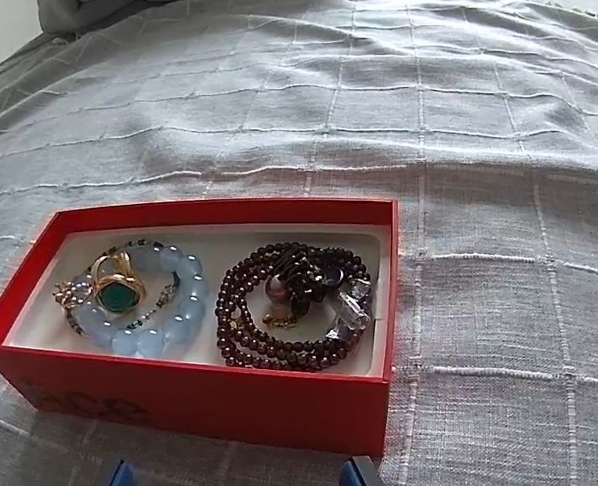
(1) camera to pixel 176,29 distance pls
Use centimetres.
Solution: 67.8
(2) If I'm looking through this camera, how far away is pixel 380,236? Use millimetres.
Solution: 208
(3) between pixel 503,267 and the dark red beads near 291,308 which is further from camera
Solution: pixel 503,267
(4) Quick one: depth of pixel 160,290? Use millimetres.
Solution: 210
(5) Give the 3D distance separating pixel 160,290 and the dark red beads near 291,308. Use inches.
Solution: 2.4
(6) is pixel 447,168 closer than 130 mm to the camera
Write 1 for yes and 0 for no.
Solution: 0
